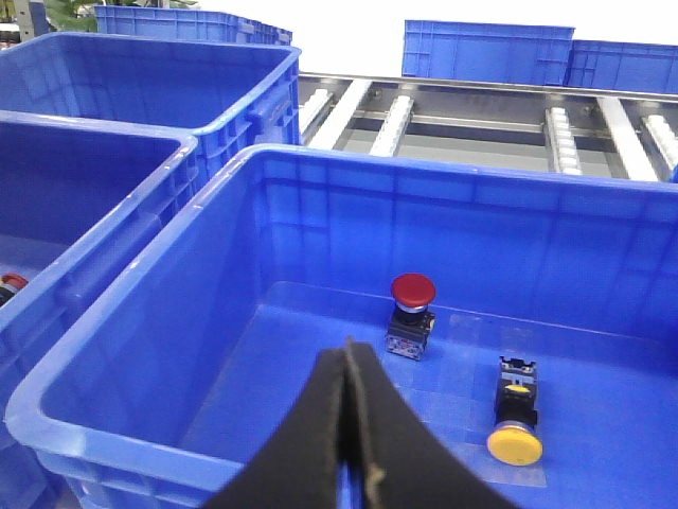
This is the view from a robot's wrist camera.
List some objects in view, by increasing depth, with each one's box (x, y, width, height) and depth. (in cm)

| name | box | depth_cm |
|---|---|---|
| black part with yellow cap | [487, 356, 55, 110] | 36.7 |
| blue plastic bin | [6, 145, 672, 364] | 36.9 |
| black part with red cap | [386, 274, 50, 87] | 44.2 |
| black part with red cap | [0, 273, 29, 35] | 50.7 |
| blue plastic bin | [0, 111, 207, 398] | 56.1 |
| metal roller conveyor | [300, 74, 378, 107] | 78.1 |
| blue plastic bin | [0, 33, 300, 142] | 78.2 |
| blue plastic bin | [403, 20, 171, 66] | 114.3 |
| blue plastic bin | [95, 5, 197, 41] | 127.8 |
| blue plastic bin | [566, 40, 112, 53] | 129.0 |

